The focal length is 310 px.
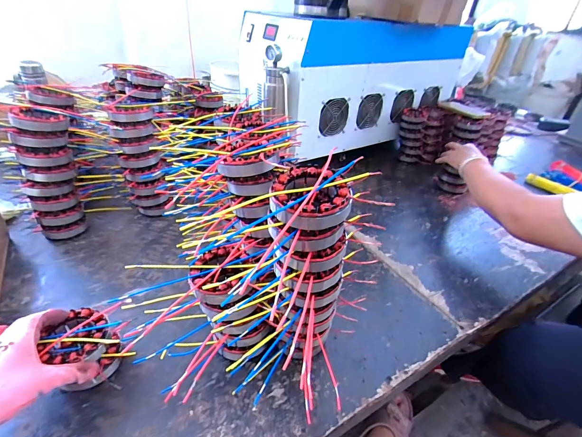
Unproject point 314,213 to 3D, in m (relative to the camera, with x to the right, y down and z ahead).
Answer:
(0.023, -0.005, 0.302)

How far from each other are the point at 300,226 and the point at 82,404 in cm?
38.0

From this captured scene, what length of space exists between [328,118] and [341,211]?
27.65 inches

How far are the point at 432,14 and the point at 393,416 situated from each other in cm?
105.8

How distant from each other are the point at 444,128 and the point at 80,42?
6.473 ft

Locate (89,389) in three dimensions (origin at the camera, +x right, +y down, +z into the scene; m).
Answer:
(-0.274, 0.231, 0.419)

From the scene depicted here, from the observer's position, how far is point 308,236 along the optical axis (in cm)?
32.7

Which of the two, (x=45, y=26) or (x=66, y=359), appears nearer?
(x=66, y=359)

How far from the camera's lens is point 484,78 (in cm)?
221.8

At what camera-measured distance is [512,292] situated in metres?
0.622

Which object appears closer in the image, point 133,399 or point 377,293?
point 133,399

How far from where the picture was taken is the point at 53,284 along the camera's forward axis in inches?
22.18

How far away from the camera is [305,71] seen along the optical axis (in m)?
0.816

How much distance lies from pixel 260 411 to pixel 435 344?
0.998ft

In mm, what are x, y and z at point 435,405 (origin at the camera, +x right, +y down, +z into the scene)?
(446, 579, 957)

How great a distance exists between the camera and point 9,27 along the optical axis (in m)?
1.505

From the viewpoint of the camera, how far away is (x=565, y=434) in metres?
0.725

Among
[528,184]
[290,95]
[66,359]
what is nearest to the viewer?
[66,359]

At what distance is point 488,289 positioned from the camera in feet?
2.062

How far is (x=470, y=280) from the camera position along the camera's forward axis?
2.113 ft

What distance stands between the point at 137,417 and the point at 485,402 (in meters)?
0.982

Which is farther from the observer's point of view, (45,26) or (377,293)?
(45,26)

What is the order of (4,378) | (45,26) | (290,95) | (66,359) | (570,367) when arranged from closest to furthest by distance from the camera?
1. (4,378)
2. (66,359)
3. (570,367)
4. (290,95)
5. (45,26)
